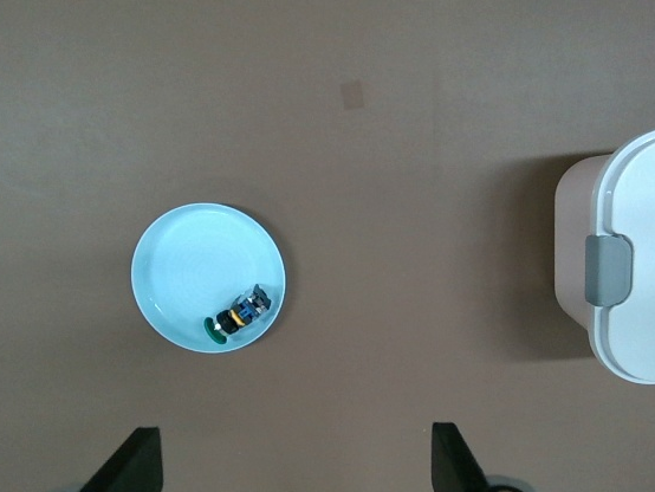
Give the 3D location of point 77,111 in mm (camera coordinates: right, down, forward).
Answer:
(-292, -157, 537)

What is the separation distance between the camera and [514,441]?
0.599m

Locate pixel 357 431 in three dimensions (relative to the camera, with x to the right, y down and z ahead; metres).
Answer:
(0.040, 0.245, 0.598)

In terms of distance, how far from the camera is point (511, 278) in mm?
564

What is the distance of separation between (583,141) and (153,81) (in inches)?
19.90

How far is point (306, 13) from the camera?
519mm

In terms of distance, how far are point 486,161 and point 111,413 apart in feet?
1.886

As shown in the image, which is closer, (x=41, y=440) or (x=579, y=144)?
(x=579, y=144)

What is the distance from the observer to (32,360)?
586 mm

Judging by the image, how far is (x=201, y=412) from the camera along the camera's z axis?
1.955ft

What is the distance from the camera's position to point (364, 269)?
22.20 inches

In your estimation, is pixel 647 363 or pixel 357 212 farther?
pixel 357 212

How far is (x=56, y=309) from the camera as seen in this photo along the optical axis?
57.5 centimetres

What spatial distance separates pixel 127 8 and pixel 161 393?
0.465 meters

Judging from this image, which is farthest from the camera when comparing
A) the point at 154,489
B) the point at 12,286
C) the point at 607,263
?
the point at 12,286

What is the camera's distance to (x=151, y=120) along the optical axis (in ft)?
1.765

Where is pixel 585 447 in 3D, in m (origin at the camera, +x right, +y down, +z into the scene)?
(0.346, 0.270, 0.599)

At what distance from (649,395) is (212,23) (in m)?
0.713

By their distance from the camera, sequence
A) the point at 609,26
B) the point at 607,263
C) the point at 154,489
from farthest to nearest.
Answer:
1. the point at 609,26
2. the point at 607,263
3. the point at 154,489

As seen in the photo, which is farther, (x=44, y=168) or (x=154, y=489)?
(x=44, y=168)

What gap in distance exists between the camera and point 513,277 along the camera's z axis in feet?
1.850

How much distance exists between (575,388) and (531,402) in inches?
2.32

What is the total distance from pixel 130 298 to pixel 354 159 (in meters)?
0.327
